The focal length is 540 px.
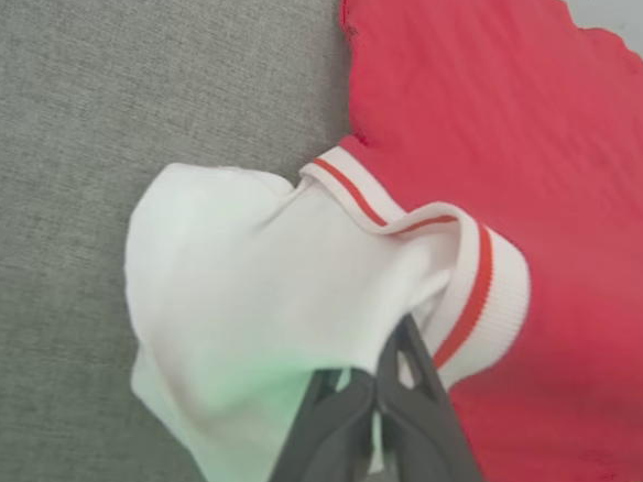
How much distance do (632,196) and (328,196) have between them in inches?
9.59

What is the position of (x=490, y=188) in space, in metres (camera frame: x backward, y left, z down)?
(-0.247, -0.079, -0.025)

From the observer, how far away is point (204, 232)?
0.17 metres

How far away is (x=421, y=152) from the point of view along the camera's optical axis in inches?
9.20

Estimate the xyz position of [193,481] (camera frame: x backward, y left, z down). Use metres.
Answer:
(-0.164, 0.037, 0.070)

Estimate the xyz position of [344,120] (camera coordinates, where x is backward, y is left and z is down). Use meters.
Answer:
(-0.228, -0.010, -0.051)

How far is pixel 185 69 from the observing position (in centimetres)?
20.0

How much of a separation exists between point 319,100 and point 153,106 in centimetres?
6.8

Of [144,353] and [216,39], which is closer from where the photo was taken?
[144,353]

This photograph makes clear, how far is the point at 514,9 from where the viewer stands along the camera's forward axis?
33.3 centimetres

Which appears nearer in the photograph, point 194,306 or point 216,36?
point 194,306

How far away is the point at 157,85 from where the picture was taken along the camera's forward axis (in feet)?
0.63

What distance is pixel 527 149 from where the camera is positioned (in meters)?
0.28

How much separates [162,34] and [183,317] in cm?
11.0

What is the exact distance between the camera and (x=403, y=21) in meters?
0.27

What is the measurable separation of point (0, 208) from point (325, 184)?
0.09 m

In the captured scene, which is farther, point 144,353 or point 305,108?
point 305,108

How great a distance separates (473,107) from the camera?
0.866ft

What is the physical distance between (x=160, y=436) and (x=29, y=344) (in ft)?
0.14

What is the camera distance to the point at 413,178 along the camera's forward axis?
0.22 meters

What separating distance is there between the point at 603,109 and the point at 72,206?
33.8 cm
